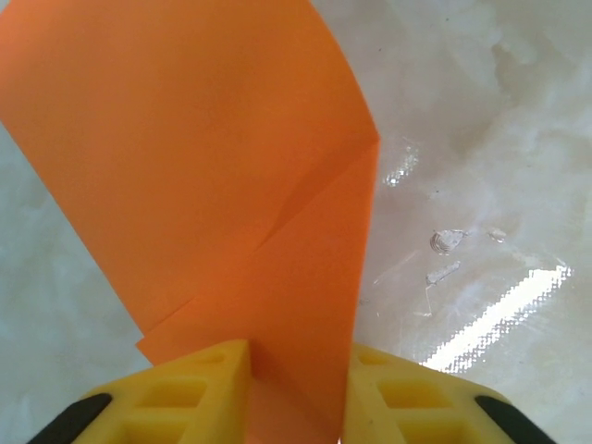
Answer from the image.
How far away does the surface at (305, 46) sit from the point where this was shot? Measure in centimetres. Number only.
10.6
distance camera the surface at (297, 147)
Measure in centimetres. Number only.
10.6
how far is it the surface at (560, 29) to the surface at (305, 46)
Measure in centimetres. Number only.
7.7
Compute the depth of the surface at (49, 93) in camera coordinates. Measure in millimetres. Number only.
116
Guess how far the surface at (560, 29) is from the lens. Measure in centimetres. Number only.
10.8
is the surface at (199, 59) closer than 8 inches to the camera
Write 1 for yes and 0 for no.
1
